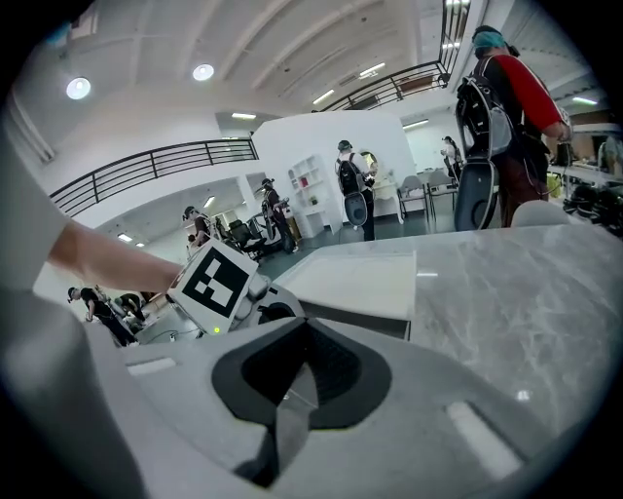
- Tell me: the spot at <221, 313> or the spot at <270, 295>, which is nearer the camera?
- the spot at <221, 313>
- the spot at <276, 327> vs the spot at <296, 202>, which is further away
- the spot at <296, 202>
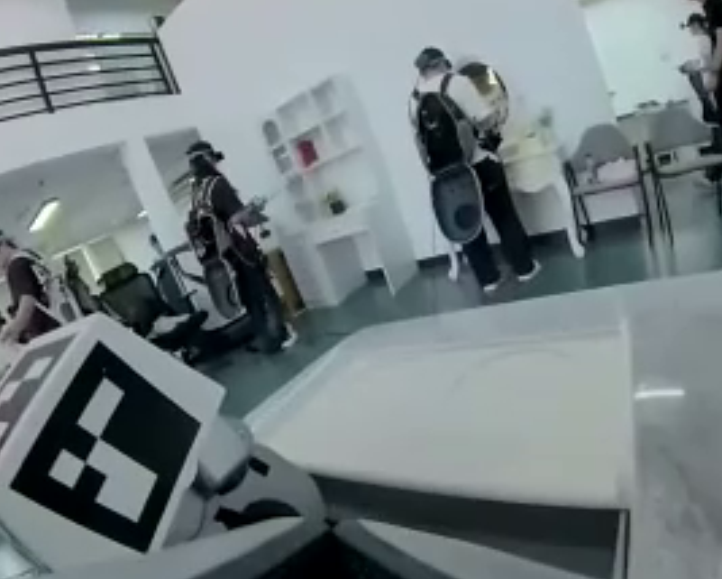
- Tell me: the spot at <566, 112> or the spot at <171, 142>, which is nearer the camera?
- the spot at <566, 112>
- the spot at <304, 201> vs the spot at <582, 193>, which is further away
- the spot at <304, 201>
